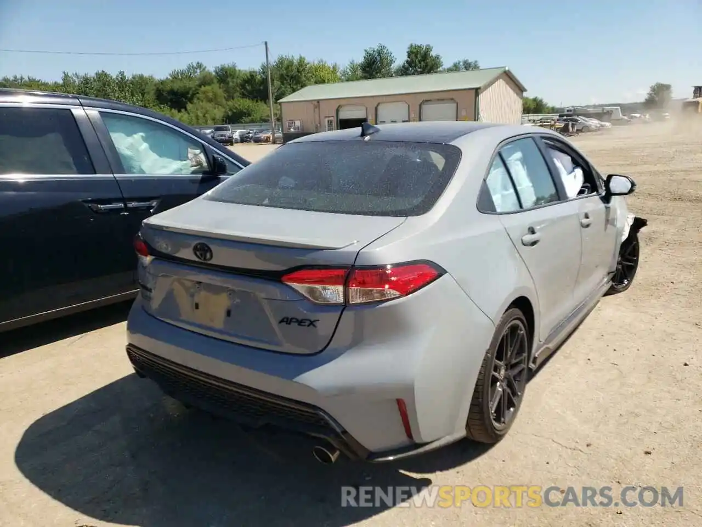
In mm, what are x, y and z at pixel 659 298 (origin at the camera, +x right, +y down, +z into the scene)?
(2824, 324, 4746)

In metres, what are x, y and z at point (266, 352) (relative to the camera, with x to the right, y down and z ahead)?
(-0.34, 0.36, 2.10)

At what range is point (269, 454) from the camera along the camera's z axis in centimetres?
264

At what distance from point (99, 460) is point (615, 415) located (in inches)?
110

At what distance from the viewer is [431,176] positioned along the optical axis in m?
2.48

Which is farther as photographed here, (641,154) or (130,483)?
(641,154)

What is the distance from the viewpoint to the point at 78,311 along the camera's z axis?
12.9ft

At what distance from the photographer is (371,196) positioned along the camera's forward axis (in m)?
2.45

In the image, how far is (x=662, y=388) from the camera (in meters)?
3.22

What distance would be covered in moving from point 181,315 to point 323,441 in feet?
2.91

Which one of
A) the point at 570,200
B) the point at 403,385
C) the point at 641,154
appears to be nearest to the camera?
the point at 403,385

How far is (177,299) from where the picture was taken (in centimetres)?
238

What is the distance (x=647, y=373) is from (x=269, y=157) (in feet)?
9.31

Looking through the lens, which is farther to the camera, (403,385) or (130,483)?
(130,483)

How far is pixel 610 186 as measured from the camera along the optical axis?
3.96 metres

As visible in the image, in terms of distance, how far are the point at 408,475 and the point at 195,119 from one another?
73.8 metres

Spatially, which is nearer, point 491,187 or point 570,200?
point 491,187

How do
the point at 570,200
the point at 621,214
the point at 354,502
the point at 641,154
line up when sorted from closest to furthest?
the point at 354,502 < the point at 570,200 < the point at 621,214 < the point at 641,154

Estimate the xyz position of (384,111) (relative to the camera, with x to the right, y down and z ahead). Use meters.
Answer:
(2.80, -12.82, 43.69)

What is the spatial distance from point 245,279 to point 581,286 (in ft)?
8.22

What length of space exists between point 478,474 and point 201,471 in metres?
1.34

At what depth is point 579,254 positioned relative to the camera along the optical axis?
3.42 metres

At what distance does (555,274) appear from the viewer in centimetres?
305
